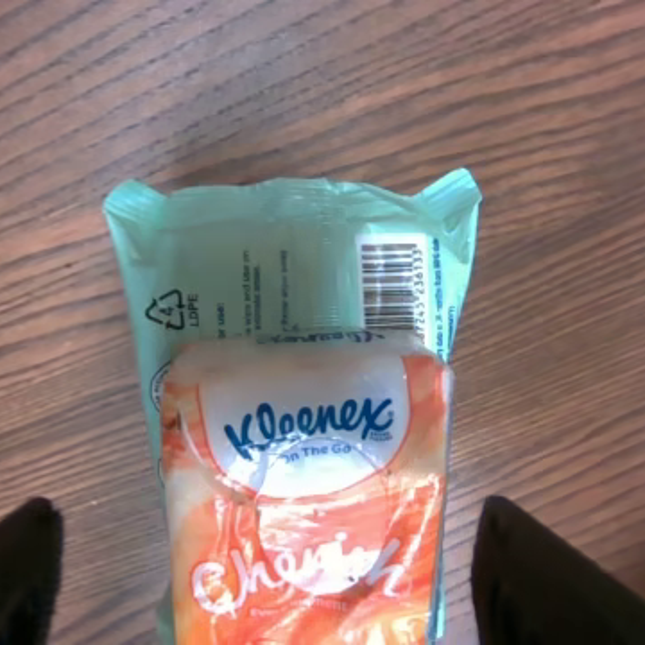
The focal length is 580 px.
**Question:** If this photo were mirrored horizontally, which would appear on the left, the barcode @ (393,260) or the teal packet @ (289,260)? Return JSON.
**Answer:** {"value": "the barcode"}

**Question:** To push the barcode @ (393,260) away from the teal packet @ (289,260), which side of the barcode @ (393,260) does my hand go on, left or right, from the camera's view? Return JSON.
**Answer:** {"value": "left"}

